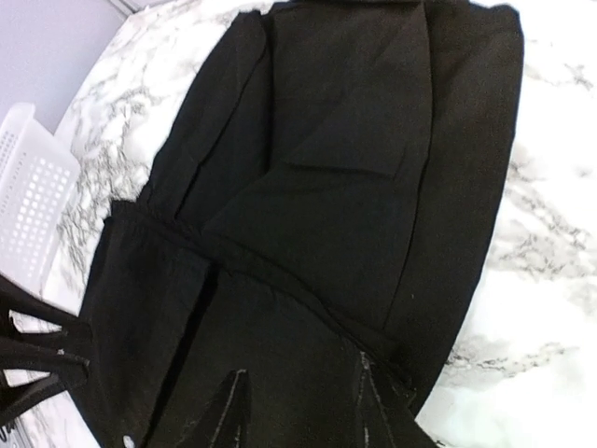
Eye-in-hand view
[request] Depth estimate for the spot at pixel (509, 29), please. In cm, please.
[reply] 14.8 centimeters
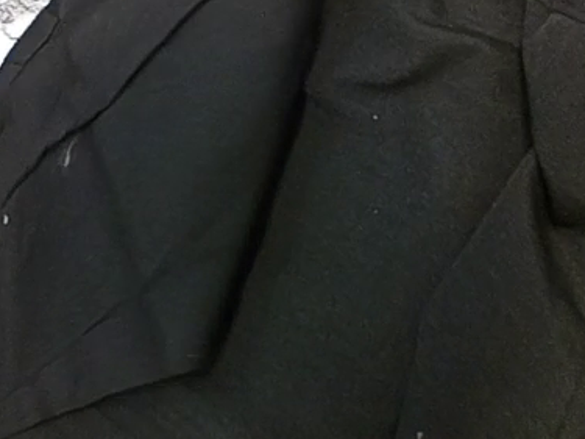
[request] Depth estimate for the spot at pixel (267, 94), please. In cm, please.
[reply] 20.7 centimeters
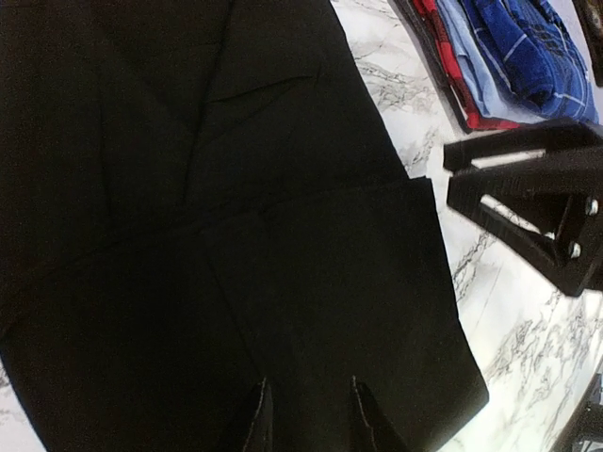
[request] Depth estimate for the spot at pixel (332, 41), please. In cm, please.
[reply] 20.4 centimeters
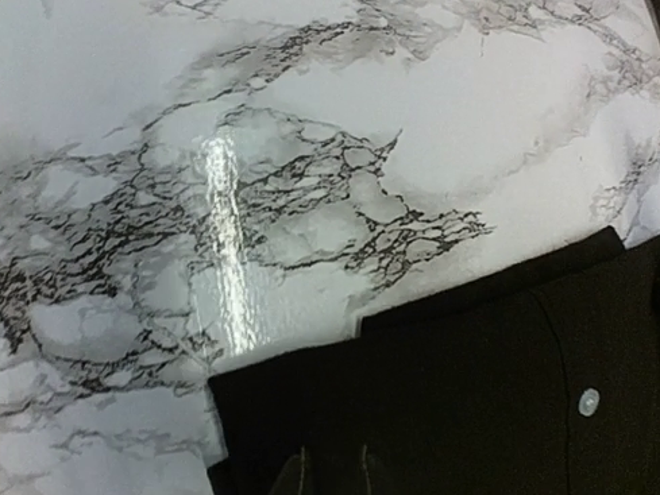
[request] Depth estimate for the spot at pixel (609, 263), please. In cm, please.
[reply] 19.8 centimeters
